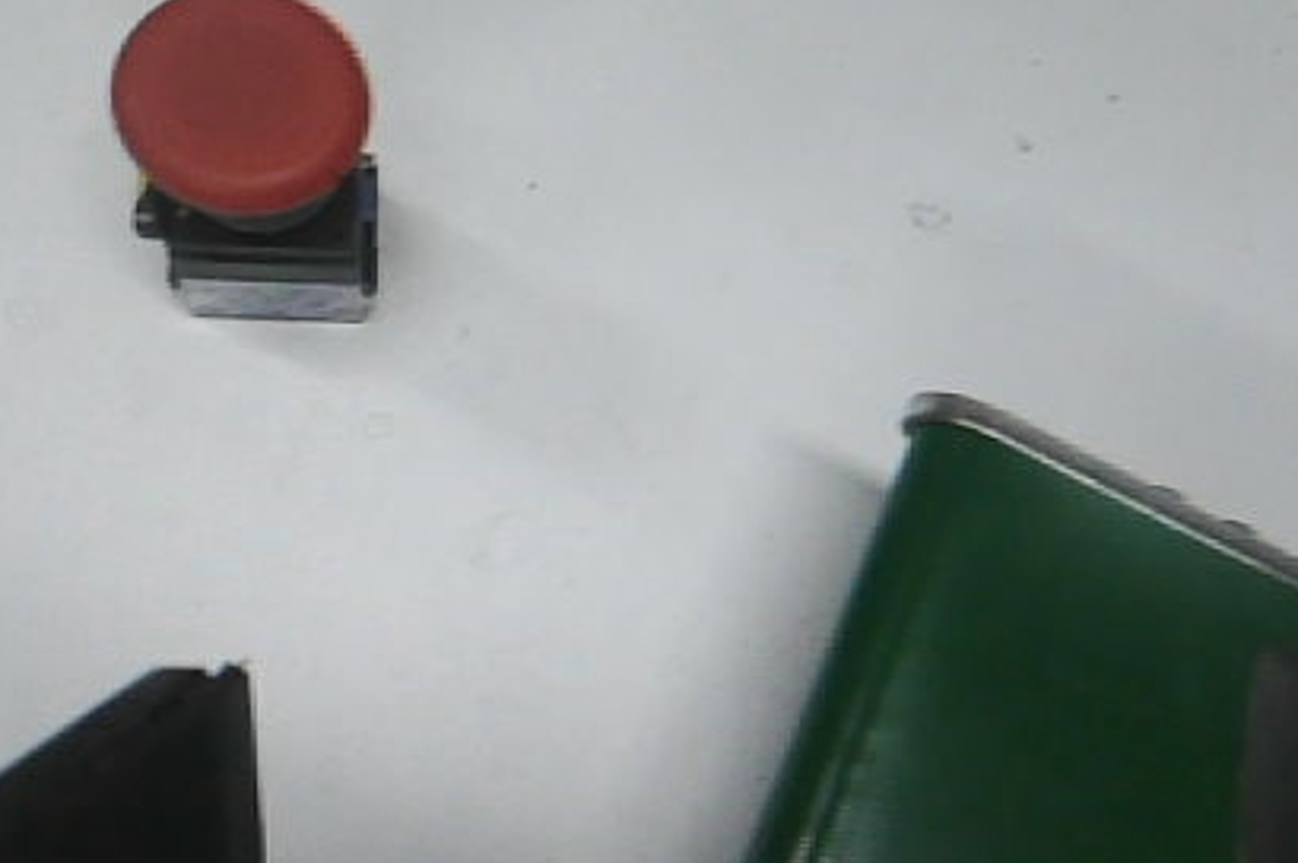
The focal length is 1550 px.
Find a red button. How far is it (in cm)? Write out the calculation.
Position in the image: (236, 80)
Edge pixels: (112, 99), (369, 99)
Apparent size = 369 - 112 = 257 px
Real size ≈ 3.8 cm
Depth = focal length · real size / apparent size = 1550 · 3.8 / 257 = 22.9 cm
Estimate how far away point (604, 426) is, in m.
0.315
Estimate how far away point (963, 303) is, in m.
0.338
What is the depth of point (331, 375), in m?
0.307
